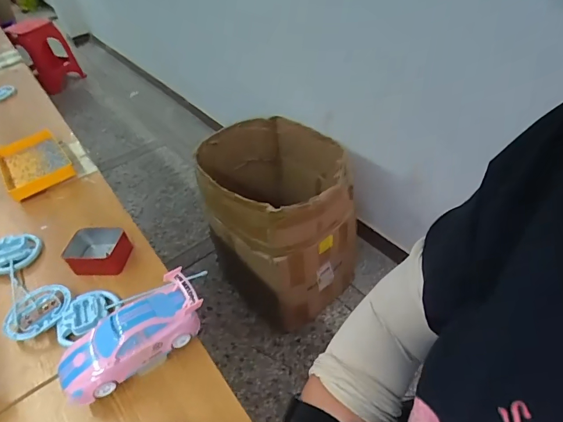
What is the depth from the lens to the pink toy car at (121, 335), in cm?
53.3
